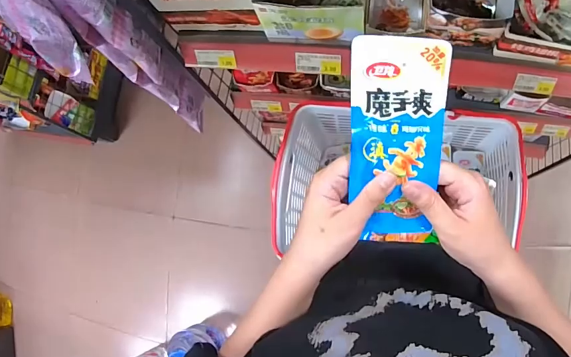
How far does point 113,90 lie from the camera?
157.0cm

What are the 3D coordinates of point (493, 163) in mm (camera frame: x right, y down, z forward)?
(428, -25, 768)

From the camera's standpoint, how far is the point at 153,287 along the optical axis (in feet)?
4.99

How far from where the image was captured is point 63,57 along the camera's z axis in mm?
338

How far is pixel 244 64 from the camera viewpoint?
2.245 feet

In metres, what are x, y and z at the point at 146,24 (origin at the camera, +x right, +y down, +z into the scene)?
(-0.190, -0.194, 0.490)

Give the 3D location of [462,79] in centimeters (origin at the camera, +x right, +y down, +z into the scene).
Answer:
(31.5, -17.7, 66.8)

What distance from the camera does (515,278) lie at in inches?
11.46

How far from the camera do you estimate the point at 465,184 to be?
285mm

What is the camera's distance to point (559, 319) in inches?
11.70

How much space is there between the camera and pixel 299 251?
0.32 metres

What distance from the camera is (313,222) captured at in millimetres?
313

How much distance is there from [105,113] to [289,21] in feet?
4.42
